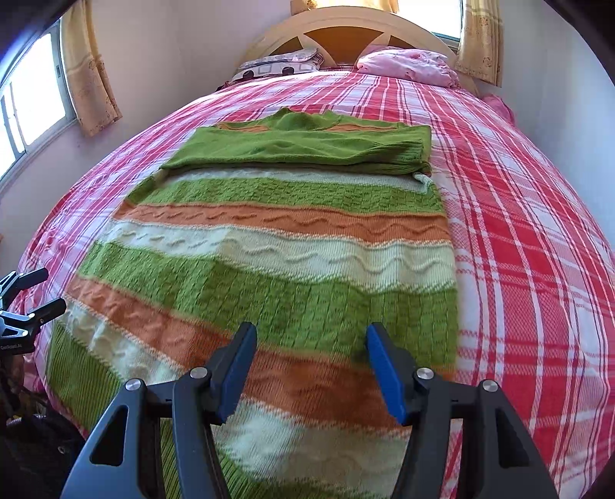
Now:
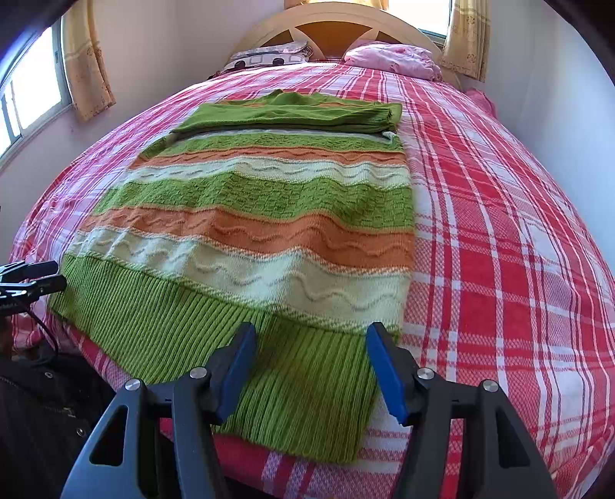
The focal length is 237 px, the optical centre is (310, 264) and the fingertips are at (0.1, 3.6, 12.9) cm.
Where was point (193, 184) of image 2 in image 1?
[171, 267]
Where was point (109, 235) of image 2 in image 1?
[90, 321]
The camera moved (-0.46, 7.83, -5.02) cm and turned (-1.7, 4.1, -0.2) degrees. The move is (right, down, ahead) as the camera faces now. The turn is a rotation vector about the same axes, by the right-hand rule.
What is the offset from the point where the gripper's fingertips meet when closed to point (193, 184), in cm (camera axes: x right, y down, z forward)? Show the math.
Same point in image 1: (171, 267)
Lens distortion: too large to triangulate
Depth by eye ≈ 20.6 cm
Right of the camera ≈ -11.7 cm
Down from the camera ≈ -8.0 cm
Offset = (right, down, depth) − fingertips = (-11.7, -8.0, 20.6) − (0.1, 3.6, 12.9) = (-11.8, -11.6, 7.7) cm
Between the fingers? no
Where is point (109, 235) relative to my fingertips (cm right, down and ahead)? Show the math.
Same point in image 1: (90, 321)
Lens distortion: too large to triangulate
Depth by eye ≈ 17.8 cm
Right of the camera ≈ -20.8 cm
Down from the camera ≈ -3.0 cm
Offset = (right, down, depth) − fingertips = (-20.8, -3.0, 17.8) − (0.1, 3.6, 12.9) = (-20.9, -6.6, 4.9) cm
Between the fingers? no
